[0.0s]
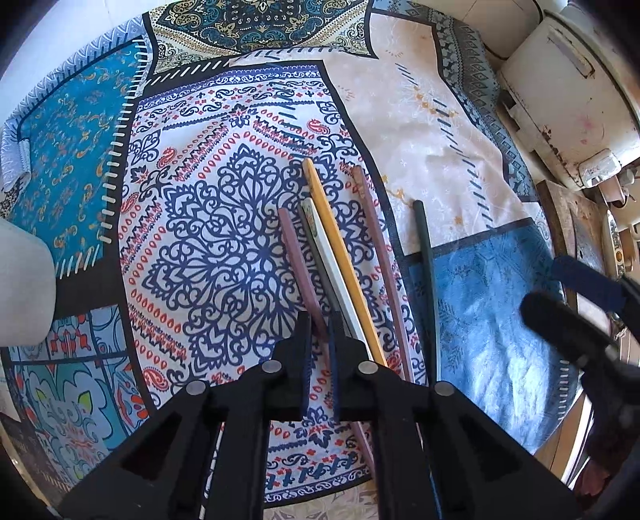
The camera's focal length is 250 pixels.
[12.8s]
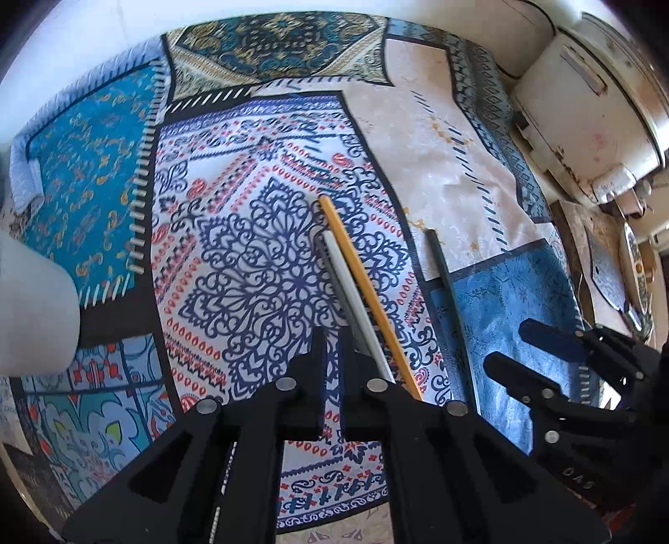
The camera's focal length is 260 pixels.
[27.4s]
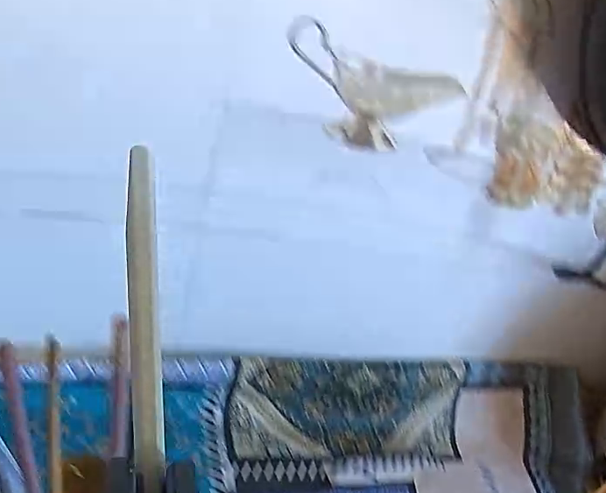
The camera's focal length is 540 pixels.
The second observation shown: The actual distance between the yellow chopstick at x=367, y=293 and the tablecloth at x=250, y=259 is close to 7.2 cm.
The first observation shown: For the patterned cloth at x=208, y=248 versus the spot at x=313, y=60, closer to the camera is the patterned cloth at x=208, y=248.
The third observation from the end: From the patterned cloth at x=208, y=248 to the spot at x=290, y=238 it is 4.6 cm.
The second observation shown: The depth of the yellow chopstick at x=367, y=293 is 15.0 cm.
